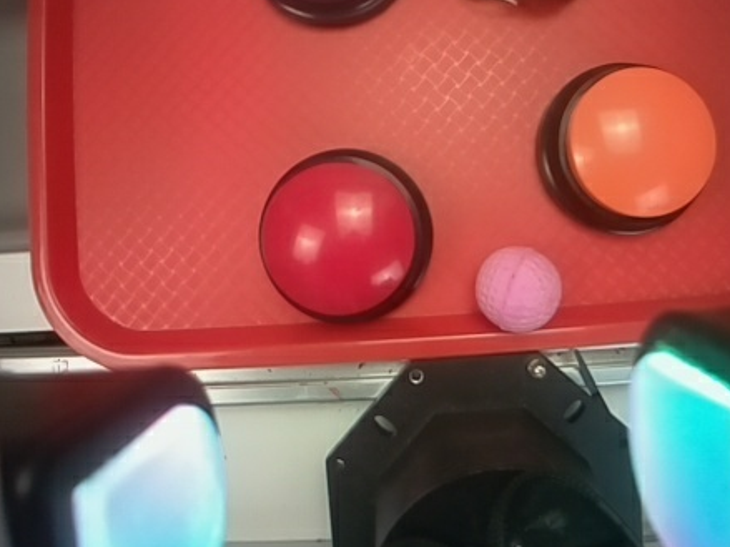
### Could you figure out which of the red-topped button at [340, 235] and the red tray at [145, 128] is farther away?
The red tray is deeper.

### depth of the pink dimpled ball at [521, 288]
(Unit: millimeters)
262 mm.

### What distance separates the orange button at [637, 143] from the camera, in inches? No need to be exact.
I'd say 10 in.

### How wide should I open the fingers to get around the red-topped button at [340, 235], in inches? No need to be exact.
Something like 3 in.

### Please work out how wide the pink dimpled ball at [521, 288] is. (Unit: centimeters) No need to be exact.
Best guess: 4 cm.

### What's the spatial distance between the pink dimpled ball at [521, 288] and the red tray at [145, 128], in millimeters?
About 214 mm apart.

